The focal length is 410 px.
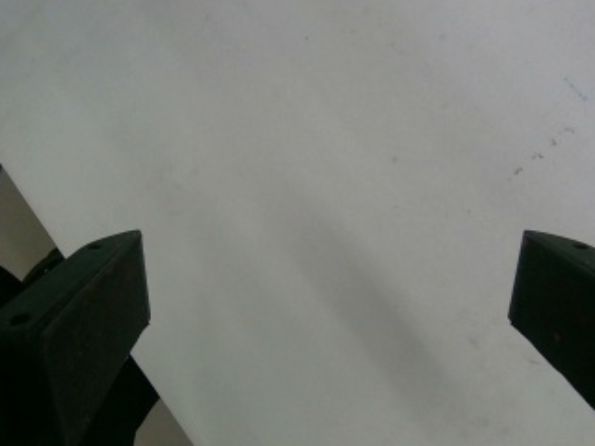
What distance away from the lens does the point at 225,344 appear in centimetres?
20.1

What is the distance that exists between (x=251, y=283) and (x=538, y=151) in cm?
15.0

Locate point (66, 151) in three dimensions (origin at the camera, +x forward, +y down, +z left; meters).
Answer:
(0.216, -0.039, 0.125)

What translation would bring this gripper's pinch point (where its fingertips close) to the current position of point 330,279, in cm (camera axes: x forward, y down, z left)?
(8.5, 2.1, -0.9)

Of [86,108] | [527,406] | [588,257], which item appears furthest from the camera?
[86,108]

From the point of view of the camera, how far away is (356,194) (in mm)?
198

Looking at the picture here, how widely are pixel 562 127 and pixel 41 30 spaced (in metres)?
0.275

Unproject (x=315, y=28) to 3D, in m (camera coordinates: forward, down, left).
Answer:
(0.204, -0.098, -0.009)

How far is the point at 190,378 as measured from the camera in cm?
20.2

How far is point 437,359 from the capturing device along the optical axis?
7.48 inches

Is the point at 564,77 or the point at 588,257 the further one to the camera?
the point at 564,77

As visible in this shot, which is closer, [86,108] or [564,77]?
[564,77]

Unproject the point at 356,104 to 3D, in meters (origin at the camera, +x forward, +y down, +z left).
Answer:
(0.200, -0.058, -0.029)

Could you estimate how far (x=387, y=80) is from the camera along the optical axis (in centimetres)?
19.9

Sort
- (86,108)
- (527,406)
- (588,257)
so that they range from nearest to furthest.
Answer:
(588,257) → (527,406) → (86,108)

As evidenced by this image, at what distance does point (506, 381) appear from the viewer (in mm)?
186

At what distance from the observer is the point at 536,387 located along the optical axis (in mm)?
185

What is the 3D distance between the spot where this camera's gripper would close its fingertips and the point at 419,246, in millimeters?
96

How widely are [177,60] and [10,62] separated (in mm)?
99

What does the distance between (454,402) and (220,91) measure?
0.190m

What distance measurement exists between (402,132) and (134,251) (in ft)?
0.486

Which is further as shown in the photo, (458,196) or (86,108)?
(86,108)

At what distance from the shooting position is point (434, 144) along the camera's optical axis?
0.195m

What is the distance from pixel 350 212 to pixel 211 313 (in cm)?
8.6

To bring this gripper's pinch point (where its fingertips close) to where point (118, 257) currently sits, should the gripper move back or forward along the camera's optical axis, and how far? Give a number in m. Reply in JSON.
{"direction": "back", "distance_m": 0.032}

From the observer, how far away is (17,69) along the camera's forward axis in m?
0.221

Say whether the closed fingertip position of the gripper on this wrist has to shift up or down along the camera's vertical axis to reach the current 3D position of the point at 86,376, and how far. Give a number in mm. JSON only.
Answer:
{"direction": "down", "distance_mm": 20}
